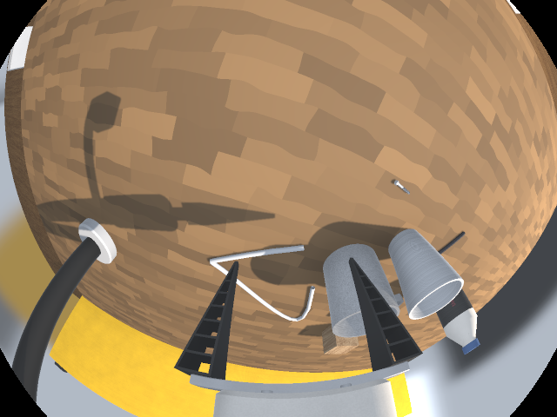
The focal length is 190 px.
The axial distance from the jaws to the hex key is 0.05 m.
The jaws are nearer to one of the bottle and point <226, 32>, namely point <226, 32>.
The gap between the jaw tips and the cup @ <422, 274> is about 0.13 m.
The separation between the fingertips and the bolt measures 0.13 m.
In the left-right direction, the hex key is displaced from the claw by 0.25 m right.
